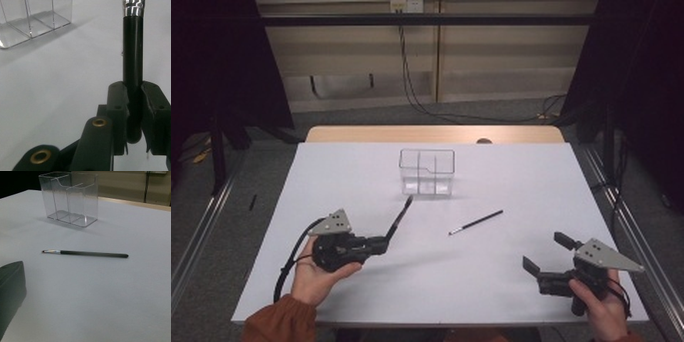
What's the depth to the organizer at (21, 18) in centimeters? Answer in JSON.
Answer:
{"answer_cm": 23.1}
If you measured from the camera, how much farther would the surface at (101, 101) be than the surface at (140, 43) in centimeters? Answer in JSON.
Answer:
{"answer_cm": 11.0}
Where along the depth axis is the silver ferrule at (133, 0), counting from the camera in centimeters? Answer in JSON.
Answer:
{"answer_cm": 8.2}
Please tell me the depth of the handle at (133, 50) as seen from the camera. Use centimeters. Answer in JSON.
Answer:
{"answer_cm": 8.3}
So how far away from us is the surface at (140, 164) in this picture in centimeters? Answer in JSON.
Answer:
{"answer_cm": 14.8}
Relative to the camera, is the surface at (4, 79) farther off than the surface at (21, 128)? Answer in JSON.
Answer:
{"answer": true}
